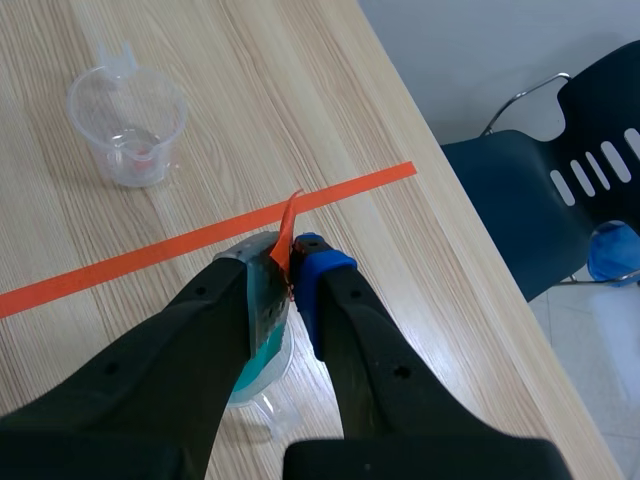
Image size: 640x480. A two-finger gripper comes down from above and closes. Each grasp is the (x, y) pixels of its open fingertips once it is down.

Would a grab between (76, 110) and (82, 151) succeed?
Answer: No

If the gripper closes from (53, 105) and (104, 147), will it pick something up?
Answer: No

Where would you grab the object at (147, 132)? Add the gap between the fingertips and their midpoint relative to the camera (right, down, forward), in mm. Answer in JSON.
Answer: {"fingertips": [[45, 137], [110, 116]], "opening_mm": 55, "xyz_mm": [-216, -97, 337]}

